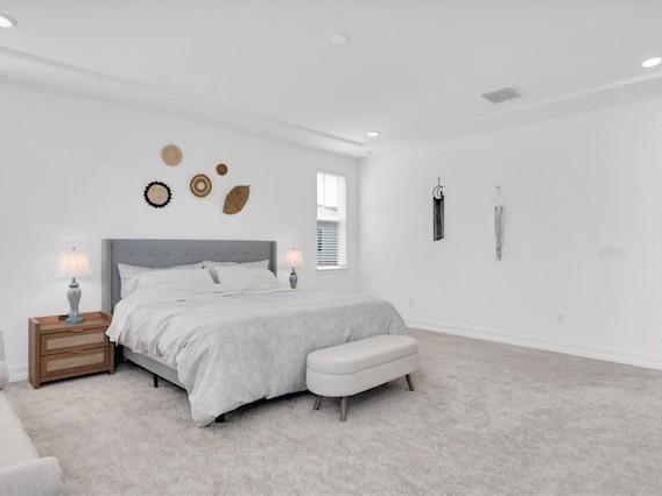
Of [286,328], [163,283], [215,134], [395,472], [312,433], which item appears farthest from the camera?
[215,134]

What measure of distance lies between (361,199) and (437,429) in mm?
4554

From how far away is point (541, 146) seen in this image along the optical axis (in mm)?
4797

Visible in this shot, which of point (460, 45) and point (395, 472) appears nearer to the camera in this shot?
point (395, 472)

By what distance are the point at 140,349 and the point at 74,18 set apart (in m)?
2.35

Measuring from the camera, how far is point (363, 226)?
22.3 ft

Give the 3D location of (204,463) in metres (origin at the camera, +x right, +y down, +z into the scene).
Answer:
(-0.67, 1.15, 2.27)

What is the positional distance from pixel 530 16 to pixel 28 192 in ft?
13.8

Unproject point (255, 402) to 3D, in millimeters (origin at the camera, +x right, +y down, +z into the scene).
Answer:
(-558, 1146, 3163)

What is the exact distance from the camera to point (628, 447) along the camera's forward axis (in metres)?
2.42

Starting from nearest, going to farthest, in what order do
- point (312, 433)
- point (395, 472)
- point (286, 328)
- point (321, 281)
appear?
point (395, 472), point (312, 433), point (286, 328), point (321, 281)

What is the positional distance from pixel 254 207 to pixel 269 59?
7.94 ft

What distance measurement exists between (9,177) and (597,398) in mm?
5133

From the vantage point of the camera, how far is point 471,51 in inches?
124

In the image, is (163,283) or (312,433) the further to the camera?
(163,283)

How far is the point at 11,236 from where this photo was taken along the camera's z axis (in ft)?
12.2

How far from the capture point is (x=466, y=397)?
3.22m

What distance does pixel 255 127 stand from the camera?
5062 mm

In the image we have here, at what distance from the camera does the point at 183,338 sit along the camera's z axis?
2.86 meters

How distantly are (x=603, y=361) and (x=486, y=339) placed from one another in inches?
50.2

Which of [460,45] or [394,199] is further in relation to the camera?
[394,199]

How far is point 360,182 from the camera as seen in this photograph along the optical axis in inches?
268

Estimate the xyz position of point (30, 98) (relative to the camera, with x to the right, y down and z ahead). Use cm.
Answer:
(-267, -133, 381)
